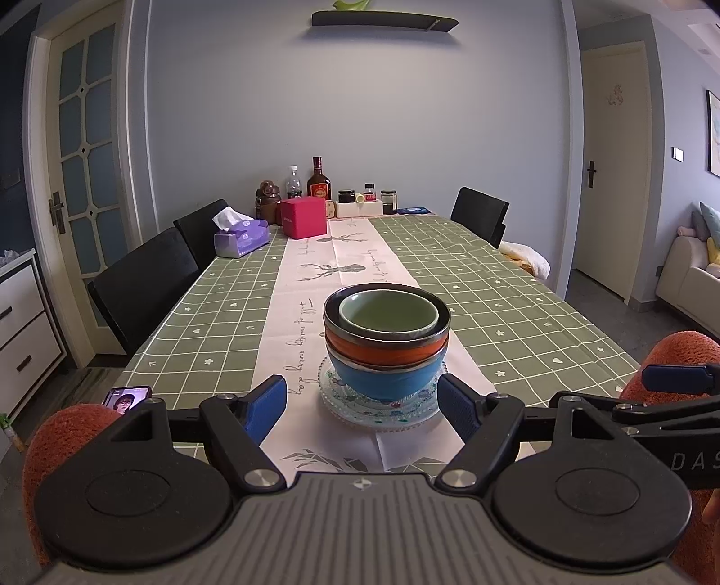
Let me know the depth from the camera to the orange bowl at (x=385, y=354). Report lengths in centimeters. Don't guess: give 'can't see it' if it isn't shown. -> 28.3
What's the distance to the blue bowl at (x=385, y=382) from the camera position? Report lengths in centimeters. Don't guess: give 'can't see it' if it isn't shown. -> 29.6
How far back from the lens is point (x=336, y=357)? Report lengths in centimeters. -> 30.5
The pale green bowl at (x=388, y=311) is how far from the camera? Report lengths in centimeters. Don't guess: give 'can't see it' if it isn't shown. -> 35.6
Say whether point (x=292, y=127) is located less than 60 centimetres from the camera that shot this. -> No
